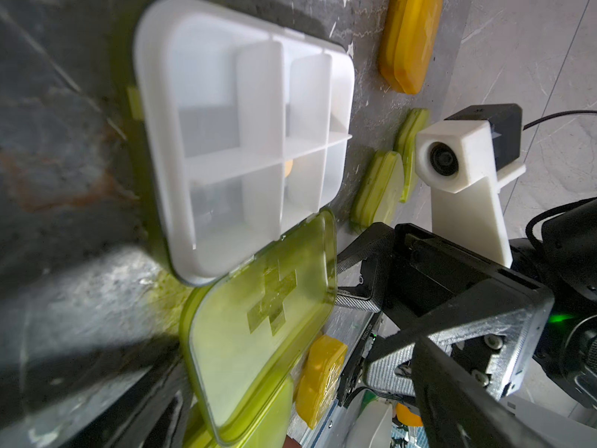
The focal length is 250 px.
[request] How far apart, point to point, are the lid at (255,322) and the spot at pixel (100,274), in cm? Use a full sentence.
[reply] The lid at (255,322) and the spot at pixel (100,274) are 6.7 centimetres apart.
[request] what is distance between the spot at pixel (546,249) and the spot at pixel (479,65)
I need it in cm. Use a full sentence.
[reply] A string stretched from the spot at pixel (546,249) to the spot at pixel (479,65) would measure 54.8 centimetres.
[request] Is the lid at (255,322) more than 20 centimetres from where the picture was taken? (Y/N)
[reply] N.
[request] How much farther from the camera is the spot at pixel (562,95) than the spot at pixel (100,274), in cm? Use a full sentence.
[reply] The depth of the spot at pixel (562,95) exceeds that of the spot at pixel (100,274) by 39.8 centimetres.
